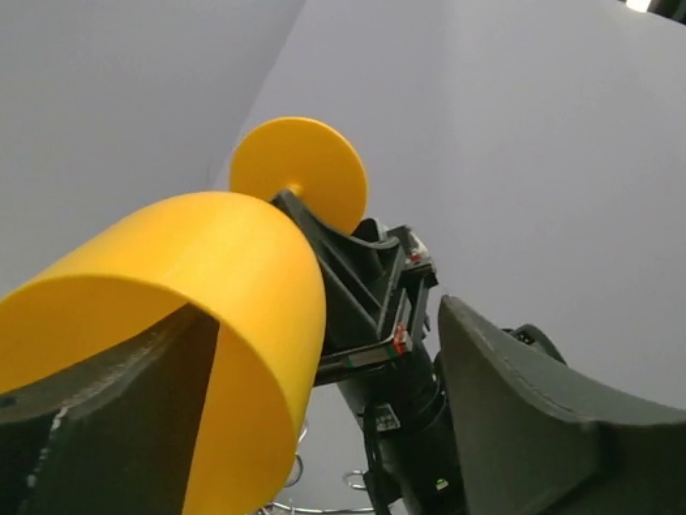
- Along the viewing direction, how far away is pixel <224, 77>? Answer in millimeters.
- 855 mm.
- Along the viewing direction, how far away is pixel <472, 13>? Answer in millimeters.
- 771 mm.
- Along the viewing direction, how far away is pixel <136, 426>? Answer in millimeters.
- 93 mm.
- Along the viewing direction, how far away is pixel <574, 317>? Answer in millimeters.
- 715 mm.
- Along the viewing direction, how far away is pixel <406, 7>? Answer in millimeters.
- 815 mm.
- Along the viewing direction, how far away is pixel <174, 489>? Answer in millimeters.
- 113 mm.
